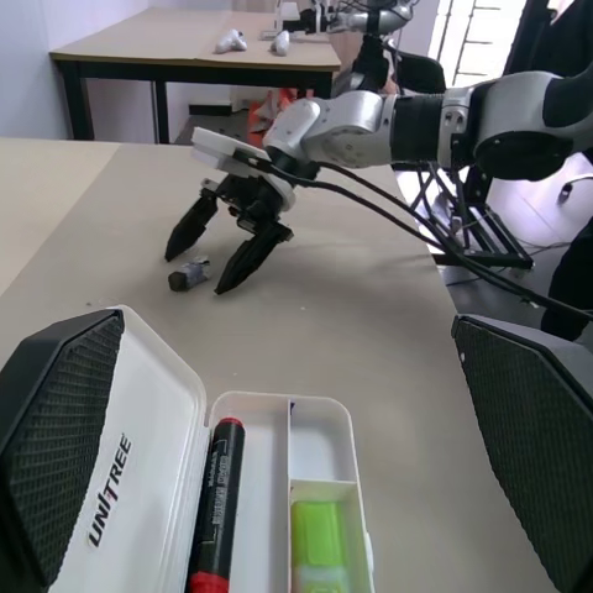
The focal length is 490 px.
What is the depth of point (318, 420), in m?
0.296
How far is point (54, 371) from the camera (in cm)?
7.1
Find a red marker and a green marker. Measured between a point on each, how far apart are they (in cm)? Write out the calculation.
Red marker: at (214, 534), depth ≈ 22.5 cm
Green marker: at (319, 531), depth ≈ 23.7 cm
Difference across the image ≈ 5.0 cm
Depth difference = 23.7 - 22.5 = 1.2 cm
Distance = √(difference across the image² + depth difference²) = √(5.0² + 1.2²) = 5.1 cm
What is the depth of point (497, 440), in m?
0.084
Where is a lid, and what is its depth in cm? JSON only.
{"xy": [129, 544], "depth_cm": 19.2}
